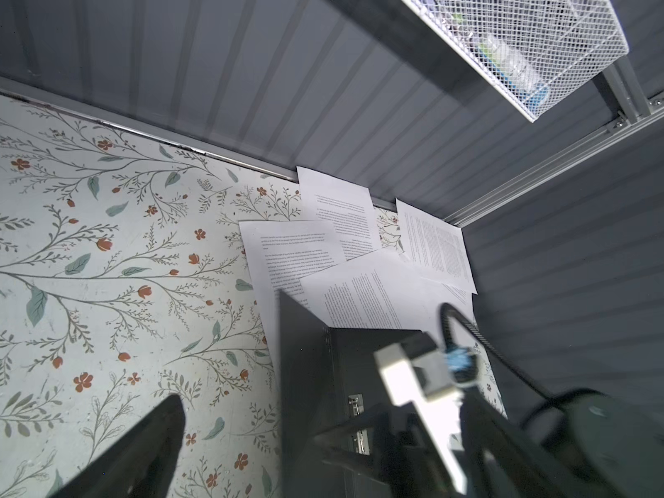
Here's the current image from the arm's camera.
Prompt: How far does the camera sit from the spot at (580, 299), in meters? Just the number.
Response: 0.665

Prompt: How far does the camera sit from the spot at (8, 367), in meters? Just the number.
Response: 0.257

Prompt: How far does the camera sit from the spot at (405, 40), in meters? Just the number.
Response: 0.415

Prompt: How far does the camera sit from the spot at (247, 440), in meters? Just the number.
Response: 0.351

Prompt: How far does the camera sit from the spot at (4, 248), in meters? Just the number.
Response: 0.287

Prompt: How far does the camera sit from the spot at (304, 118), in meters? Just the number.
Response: 0.507

